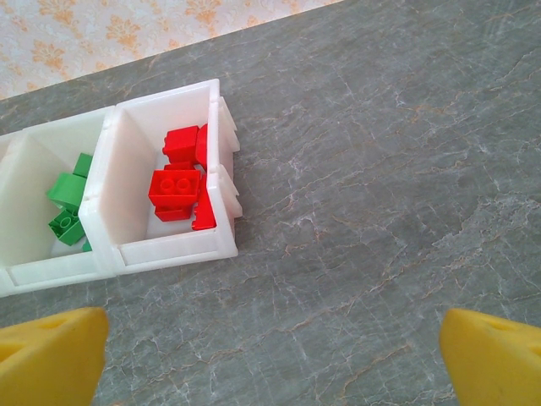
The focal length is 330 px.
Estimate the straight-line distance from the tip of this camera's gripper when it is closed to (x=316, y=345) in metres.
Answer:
0.192

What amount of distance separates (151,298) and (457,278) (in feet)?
0.900

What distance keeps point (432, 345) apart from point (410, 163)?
0.170m

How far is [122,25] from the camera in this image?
1.768ft

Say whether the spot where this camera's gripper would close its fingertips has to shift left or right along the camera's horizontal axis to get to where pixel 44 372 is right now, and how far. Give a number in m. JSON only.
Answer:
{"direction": "left", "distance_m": 0.049}

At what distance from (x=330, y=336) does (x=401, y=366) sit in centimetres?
5.6

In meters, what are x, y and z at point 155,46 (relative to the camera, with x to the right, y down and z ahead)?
(-0.207, -0.268, 0.571)

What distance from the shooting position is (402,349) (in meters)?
0.248

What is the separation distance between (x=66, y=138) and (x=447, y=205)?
0.410 meters

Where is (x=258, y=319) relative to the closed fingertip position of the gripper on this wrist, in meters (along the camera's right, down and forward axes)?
(-0.014, 0.068, 0.192)

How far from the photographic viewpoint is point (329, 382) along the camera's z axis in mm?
248

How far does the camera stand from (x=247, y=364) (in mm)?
268

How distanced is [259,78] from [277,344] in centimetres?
34.4

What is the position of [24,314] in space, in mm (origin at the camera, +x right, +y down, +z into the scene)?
(-261, 119, 343)

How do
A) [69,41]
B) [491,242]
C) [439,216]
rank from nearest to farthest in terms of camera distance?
[491,242]
[439,216]
[69,41]

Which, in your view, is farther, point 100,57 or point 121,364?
point 100,57

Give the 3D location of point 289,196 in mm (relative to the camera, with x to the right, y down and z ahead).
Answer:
(16, -4, 344)

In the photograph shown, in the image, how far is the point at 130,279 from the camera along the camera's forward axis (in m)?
0.335

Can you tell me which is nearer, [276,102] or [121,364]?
[121,364]

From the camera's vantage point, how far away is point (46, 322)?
3.18 inches

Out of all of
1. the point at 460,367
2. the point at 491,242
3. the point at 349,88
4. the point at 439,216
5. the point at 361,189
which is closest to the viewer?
the point at 460,367

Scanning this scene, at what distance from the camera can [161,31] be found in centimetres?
55.2

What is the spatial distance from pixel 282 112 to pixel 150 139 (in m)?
0.162

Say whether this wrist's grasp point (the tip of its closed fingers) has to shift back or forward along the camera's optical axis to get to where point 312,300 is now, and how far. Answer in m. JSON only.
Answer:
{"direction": "forward", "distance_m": 0.190}

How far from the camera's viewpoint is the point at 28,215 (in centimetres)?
35.6

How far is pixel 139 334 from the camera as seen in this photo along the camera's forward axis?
0.303 metres

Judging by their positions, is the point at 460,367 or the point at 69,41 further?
the point at 69,41
